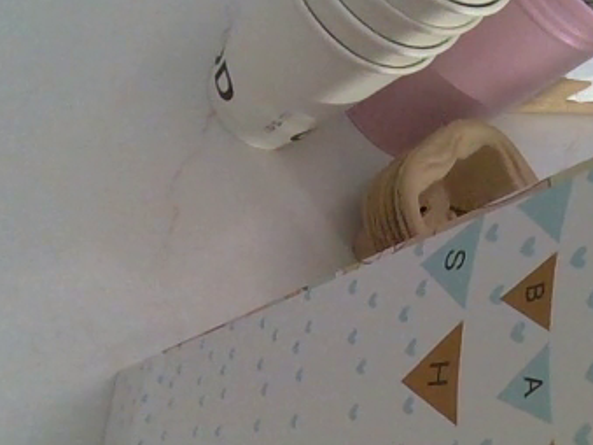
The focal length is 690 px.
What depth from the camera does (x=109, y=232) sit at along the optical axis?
332 mm

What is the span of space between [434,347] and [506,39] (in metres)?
0.267

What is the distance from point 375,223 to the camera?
1.176 feet

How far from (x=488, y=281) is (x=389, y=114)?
314mm

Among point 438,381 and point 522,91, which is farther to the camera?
point 522,91

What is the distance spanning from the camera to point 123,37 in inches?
14.75

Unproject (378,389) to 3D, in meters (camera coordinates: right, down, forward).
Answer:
(0.016, 0.033, 0.132)

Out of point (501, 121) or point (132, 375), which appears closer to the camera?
point (132, 375)

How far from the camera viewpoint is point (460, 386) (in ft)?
0.364

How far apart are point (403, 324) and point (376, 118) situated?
0.306 meters

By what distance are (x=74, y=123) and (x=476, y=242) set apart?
0.873 feet

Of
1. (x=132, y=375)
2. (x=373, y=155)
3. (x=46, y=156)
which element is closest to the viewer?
(x=132, y=375)

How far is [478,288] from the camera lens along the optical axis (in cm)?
11.6

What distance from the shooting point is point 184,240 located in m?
0.350

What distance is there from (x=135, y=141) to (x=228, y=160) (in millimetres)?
51

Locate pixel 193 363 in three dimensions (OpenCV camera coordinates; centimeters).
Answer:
(-3.4, 4.7, 22.7)

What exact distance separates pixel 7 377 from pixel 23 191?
84 mm

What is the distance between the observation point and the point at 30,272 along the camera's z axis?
1.007 ft

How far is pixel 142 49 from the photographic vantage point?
378 millimetres

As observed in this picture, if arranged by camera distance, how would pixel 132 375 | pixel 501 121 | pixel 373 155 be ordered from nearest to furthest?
pixel 132 375 → pixel 373 155 → pixel 501 121

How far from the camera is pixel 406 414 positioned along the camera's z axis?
12.1 centimetres

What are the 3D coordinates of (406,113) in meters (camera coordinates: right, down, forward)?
(0.065, -0.064, 0.412)

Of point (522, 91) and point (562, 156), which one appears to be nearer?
point (522, 91)
